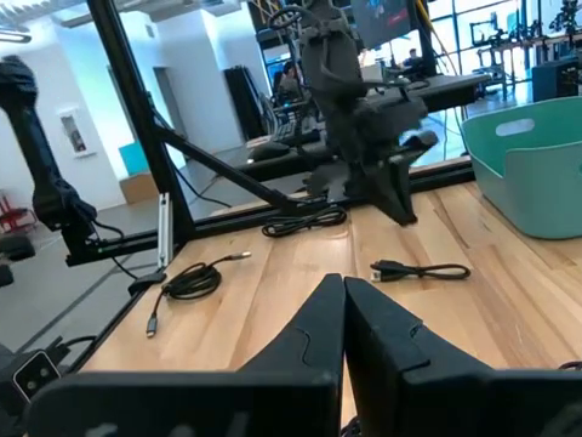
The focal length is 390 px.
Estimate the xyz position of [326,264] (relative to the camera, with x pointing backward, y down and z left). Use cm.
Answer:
(-54.3, 6.3, -5.0)

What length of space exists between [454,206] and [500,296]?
252 millimetres

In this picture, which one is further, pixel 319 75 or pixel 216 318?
pixel 216 318

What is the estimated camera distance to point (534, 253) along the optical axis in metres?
0.433

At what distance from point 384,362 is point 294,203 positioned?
0.684 meters

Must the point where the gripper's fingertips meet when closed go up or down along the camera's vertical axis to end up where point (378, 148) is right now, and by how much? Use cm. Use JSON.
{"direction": "up", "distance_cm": 9.9}

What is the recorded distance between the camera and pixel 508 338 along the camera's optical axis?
32.7 cm

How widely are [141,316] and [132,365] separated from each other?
11.4cm

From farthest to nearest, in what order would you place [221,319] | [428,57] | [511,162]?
[428,57] > [221,319] > [511,162]

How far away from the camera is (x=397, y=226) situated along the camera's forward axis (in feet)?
1.957

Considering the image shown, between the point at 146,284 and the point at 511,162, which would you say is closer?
the point at 511,162

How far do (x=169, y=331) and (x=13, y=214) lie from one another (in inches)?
196.92

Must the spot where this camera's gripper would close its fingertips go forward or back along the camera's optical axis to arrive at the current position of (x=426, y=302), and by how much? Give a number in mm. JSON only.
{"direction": "forward", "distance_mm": 297}

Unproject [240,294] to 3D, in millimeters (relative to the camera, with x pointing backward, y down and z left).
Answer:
(-530, 101, 66)

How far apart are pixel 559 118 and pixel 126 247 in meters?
0.807

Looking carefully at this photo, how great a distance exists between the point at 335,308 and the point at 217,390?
4.9cm

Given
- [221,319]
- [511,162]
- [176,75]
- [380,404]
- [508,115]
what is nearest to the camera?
[380,404]

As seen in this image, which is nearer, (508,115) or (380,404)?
(380,404)

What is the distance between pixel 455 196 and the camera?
647 millimetres

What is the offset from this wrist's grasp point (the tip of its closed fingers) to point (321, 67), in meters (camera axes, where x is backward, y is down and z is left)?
(-0.283, -0.169, -0.015)

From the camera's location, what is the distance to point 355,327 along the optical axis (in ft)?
0.279

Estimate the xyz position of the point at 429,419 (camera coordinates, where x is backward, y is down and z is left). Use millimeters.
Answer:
(-48, 25, -17)

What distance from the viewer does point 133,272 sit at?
0.701 m

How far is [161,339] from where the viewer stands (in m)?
0.479

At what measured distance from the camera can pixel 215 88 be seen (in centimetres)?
500.4

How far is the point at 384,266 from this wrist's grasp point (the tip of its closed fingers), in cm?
37.8

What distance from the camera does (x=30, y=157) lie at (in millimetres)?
750
